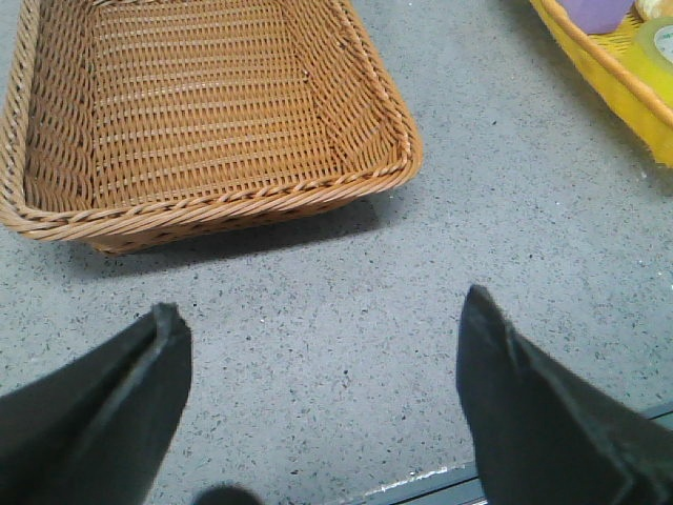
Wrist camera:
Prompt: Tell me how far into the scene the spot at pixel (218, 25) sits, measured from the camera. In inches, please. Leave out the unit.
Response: 18.3

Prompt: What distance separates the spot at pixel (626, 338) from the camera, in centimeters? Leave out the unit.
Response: 32.1

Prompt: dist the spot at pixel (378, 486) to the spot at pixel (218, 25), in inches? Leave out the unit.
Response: 15.5

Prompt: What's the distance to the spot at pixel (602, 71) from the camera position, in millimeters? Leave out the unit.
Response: 420

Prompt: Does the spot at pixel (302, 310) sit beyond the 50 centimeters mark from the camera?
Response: no

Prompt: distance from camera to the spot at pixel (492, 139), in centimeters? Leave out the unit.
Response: 42.3

